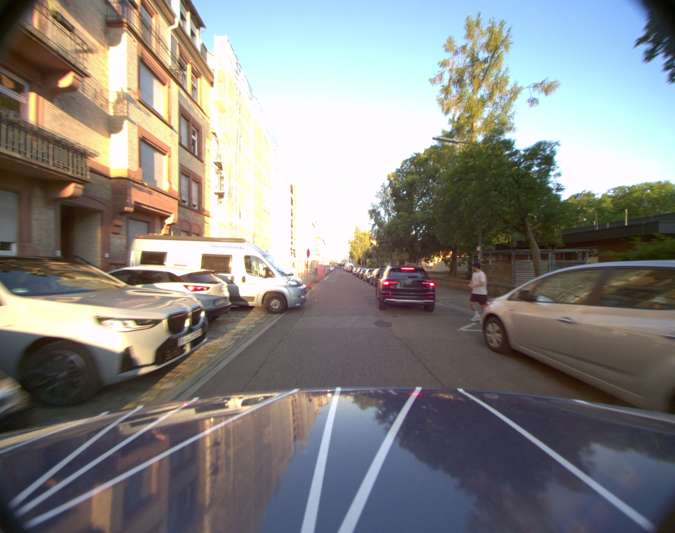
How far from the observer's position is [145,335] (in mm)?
2902

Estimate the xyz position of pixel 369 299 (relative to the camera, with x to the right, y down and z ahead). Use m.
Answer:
(1.53, 1.50, 11.75)

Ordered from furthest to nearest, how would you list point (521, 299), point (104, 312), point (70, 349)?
point (521, 299)
point (104, 312)
point (70, 349)

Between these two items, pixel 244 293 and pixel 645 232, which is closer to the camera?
pixel 244 293

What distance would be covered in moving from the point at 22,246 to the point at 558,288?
1243 cm

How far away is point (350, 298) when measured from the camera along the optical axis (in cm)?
1218

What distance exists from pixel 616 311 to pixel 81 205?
1346 centimetres

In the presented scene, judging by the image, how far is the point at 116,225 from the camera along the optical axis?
30.6 feet

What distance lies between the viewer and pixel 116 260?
31.1ft

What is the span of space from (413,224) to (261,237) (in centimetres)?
1395

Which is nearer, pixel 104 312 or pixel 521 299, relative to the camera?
pixel 104 312

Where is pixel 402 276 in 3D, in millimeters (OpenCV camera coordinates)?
(2017, 231, 7526)

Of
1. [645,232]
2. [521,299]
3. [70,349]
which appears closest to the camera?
[70,349]

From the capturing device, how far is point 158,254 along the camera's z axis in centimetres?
782

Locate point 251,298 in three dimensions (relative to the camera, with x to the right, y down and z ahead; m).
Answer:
(-2.87, 0.95, 7.78)

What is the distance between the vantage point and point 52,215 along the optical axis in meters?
7.40

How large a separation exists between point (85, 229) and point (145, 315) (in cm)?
930

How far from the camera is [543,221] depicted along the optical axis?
1119 centimetres

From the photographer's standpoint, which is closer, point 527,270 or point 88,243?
point 88,243

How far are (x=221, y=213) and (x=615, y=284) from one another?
19513 millimetres

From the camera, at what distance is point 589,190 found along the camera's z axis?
75208mm

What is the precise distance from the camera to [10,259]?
662 centimetres

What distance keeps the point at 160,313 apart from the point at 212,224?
45.7 ft
